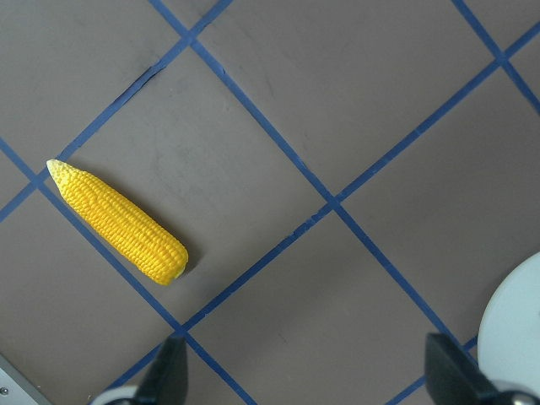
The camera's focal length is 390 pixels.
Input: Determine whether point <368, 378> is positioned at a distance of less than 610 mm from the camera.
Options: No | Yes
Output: Yes
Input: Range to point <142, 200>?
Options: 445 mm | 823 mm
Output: 445 mm
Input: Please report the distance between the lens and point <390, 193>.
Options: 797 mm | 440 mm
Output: 440 mm
